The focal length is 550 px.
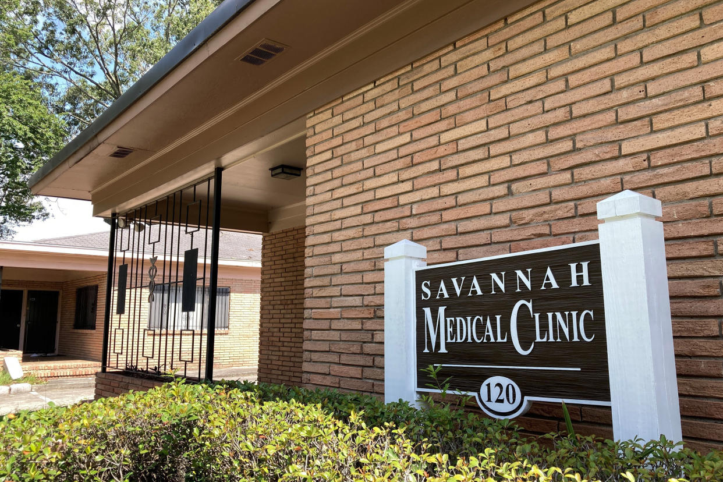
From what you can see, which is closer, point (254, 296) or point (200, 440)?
point (200, 440)

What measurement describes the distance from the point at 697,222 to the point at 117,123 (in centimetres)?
546

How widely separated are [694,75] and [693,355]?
121 cm

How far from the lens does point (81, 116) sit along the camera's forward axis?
23.9 meters

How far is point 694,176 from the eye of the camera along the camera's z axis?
7.77 feet

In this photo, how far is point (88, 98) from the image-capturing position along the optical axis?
77.8 ft

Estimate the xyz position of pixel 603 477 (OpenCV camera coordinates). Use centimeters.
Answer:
(70, 68, 160)

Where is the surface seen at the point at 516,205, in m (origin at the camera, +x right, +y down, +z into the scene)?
(0.84, -0.19, 3.01)

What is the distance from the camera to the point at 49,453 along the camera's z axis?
2.19m

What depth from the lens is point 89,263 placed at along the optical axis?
599 inches

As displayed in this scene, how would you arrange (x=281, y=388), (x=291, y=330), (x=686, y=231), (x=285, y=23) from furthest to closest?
(x=291, y=330) > (x=285, y=23) > (x=281, y=388) > (x=686, y=231)

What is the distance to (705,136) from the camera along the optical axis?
236 cm

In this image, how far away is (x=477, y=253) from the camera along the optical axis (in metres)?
3.17

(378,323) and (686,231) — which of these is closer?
(686,231)

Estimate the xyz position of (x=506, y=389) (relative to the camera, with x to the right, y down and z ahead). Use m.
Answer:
(0.64, 0.66, 2.46)

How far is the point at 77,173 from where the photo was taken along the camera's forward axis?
7609 mm

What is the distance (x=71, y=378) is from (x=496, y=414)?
14904 mm

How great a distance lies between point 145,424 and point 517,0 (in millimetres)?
2974

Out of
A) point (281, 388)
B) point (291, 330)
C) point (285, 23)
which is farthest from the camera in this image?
point (291, 330)

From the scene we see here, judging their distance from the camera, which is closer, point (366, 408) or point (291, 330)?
point (366, 408)

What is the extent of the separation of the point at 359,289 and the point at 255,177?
152 inches

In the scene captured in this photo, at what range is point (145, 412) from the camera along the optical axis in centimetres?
278

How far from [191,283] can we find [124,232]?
968 centimetres
